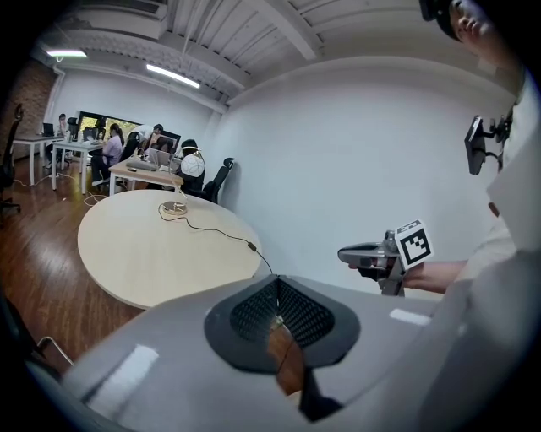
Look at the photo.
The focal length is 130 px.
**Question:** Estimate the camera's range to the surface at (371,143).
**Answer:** 0.69 meters

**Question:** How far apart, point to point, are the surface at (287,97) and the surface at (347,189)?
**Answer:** 1.42 meters

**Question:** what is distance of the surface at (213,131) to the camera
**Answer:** 2.99 meters

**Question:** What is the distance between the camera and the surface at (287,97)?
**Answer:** 1.27 meters

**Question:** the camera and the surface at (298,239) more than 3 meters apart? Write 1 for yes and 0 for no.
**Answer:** 0

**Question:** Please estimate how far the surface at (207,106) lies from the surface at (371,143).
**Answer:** 4.25 meters

